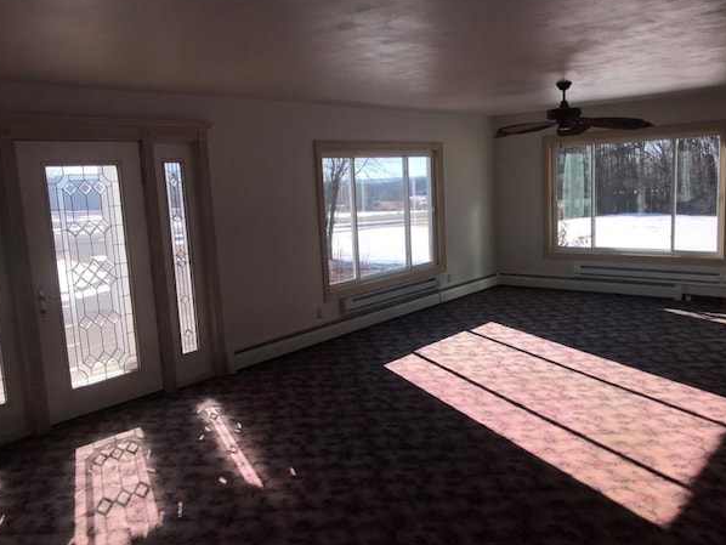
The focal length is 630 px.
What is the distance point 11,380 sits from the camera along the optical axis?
431 centimetres

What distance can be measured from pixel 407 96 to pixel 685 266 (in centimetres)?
427

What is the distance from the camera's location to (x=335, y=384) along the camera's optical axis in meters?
5.23

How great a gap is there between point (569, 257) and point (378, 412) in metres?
5.09

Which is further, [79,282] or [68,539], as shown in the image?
[79,282]

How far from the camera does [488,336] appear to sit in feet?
21.2

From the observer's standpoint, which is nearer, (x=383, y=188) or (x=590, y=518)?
(x=590, y=518)

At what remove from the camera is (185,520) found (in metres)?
3.23

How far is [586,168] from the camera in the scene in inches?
335

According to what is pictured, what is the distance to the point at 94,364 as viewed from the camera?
4768mm

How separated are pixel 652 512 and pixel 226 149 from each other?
418 cm

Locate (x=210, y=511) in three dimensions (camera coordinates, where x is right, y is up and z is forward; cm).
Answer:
(-79, -124, 330)

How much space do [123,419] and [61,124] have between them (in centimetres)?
213

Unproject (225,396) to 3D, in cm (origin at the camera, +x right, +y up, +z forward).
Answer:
(-109, -98, 504)

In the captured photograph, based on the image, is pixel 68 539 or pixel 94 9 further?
pixel 68 539

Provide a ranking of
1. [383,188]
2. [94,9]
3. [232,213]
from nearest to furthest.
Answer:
[94,9] < [232,213] < [383,188]

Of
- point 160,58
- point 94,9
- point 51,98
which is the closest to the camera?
point 94,9

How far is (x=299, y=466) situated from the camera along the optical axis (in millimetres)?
3765

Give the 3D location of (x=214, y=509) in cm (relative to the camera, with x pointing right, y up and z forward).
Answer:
(-78, -124, 332)

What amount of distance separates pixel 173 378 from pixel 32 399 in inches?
42.9

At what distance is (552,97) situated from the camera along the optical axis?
6639 millimetres

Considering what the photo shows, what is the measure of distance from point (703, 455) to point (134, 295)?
13.4 feet

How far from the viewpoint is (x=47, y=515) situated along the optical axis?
335 cm
